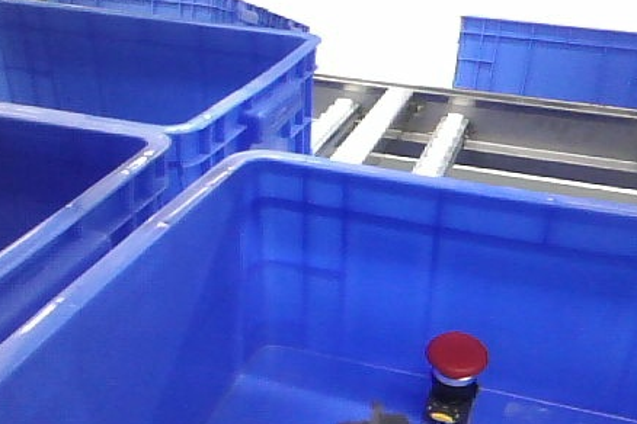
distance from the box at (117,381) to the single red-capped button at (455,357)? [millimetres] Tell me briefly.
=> About 188 mm, straight-line.
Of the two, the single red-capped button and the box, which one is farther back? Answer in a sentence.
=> It would be the single red-capped button.
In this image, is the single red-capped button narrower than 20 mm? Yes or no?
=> No
